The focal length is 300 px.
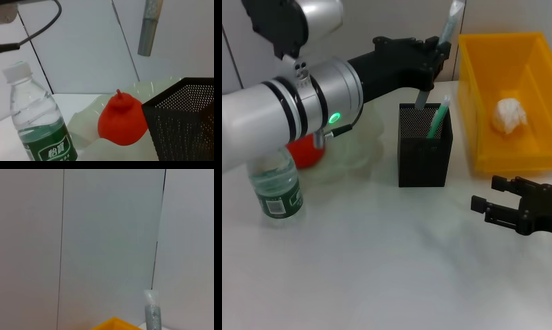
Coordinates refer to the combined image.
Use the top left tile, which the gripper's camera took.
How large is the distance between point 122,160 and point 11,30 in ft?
2.08

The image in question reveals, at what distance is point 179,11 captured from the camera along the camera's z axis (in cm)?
51.1

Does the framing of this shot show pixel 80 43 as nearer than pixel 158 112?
No

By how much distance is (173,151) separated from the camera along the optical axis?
279mm

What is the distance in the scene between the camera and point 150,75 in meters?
0.63

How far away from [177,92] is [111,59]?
388 millimetres

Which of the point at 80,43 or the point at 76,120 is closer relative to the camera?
the point at 76,120

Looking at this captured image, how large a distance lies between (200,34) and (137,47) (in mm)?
152

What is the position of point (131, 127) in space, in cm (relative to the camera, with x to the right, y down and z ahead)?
(3.6, 6.9, 44.5)

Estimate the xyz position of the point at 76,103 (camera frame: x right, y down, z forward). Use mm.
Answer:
(-78, 60, 774)

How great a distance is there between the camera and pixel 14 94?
0.39m

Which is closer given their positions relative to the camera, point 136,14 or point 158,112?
point 158,112

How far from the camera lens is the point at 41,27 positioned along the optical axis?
2.821ft

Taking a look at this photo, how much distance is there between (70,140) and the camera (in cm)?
41.7

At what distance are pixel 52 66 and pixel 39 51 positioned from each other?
68 millimetres

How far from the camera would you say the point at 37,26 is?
0.87 metres

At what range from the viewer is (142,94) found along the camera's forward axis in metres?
0.55

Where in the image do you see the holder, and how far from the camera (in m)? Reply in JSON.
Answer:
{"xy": [203, 140], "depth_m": 0.242}
